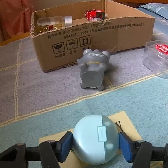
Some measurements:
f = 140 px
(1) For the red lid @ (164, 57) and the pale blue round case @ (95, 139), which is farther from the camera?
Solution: the red lid
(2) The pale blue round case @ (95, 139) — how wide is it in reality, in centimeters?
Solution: 4.7 cm
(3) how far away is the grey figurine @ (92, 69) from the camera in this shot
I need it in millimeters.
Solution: 191 mm
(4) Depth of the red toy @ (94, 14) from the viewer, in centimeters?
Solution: 37.1 cm
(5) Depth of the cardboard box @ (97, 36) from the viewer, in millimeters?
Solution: 235 mm
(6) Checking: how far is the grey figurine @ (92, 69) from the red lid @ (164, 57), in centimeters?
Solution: 12.7 cm
